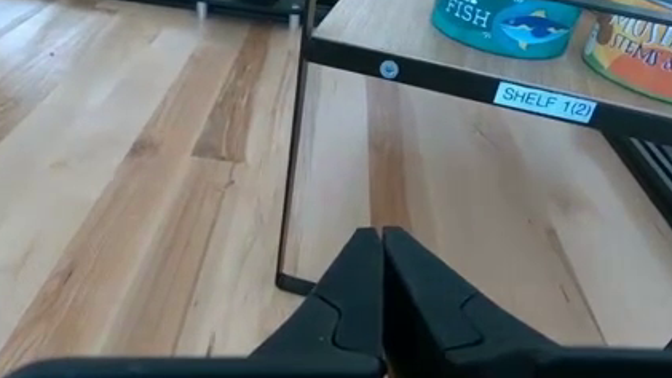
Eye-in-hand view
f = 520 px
From the look of it, the spot at 473,152 is forty-four centimetres from the camera.
The z-distance from the camera to the spot at 158,63 is forty-nine centimetres.
The spot at 637,83 sits twenty centimetres from the camera.
The spot at 358,292 and the spot at 572,200 differ in depth, and the closer of them is the spot at 358,292.
